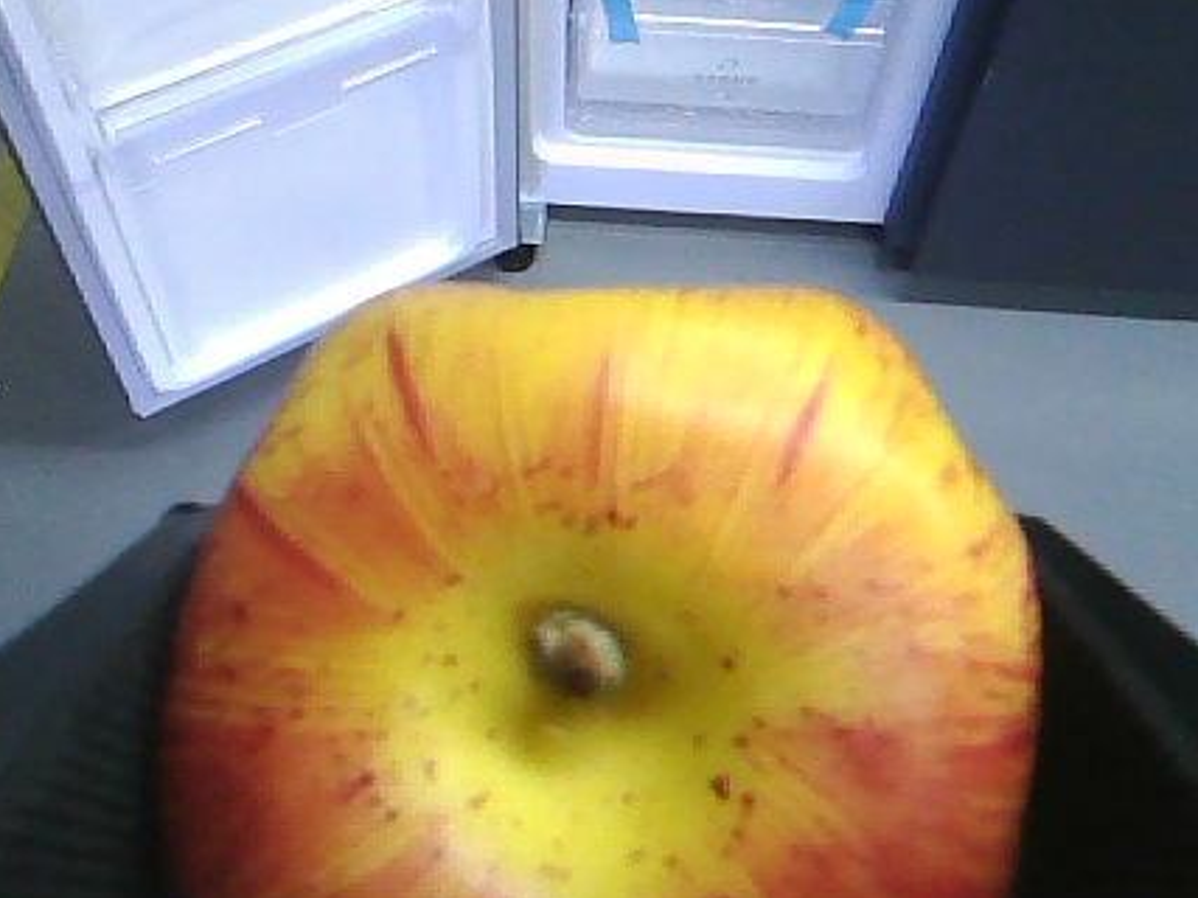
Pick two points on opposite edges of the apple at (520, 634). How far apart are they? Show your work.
Actual size ≈ 6.1 cm
Edge pixels: (178, 634), (1036, 634)
Apparent size = 1036 − 178 = 858 px
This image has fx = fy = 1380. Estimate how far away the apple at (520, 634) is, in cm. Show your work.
Distance = focal length × actual size / apparent size = 1380 × 6.1 / 858 = 9.8 cm
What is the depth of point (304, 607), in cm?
9.7
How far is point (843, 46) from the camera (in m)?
1.257
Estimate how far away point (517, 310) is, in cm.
10.7
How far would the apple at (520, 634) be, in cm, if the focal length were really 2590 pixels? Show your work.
Distance = focal length × actual size / apparent size = 2590 × 6.1 / 858 = 18.4 cm
